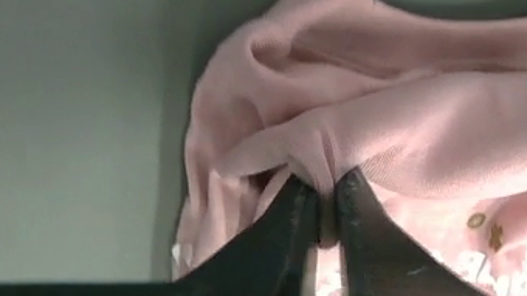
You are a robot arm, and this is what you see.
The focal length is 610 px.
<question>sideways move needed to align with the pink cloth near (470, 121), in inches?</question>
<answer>1.6 in to the right</answer>
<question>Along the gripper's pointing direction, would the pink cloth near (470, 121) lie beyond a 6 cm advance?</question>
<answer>No</answer>
